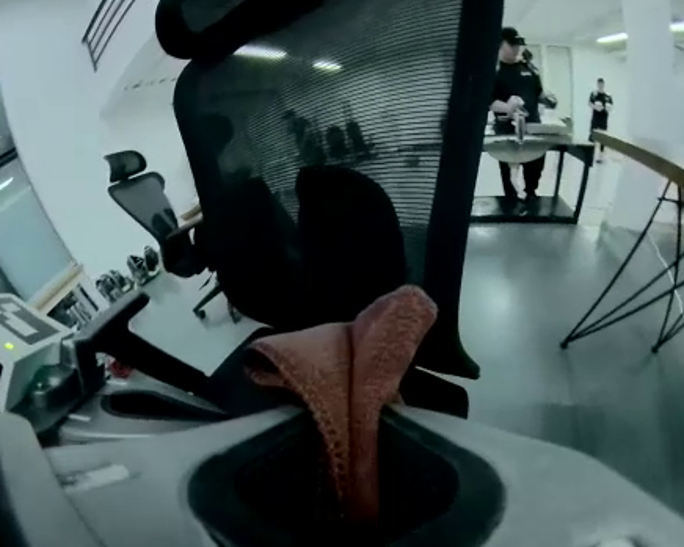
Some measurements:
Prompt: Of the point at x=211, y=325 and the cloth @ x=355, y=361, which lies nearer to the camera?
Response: the cloth @ x=355, y=361

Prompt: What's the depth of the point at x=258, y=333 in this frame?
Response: 20.9 inches

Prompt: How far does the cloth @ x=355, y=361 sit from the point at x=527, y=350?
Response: 37.6 inches

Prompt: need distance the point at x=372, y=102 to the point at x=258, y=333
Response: 19.8 inches

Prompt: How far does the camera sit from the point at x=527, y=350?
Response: 28.0 inches

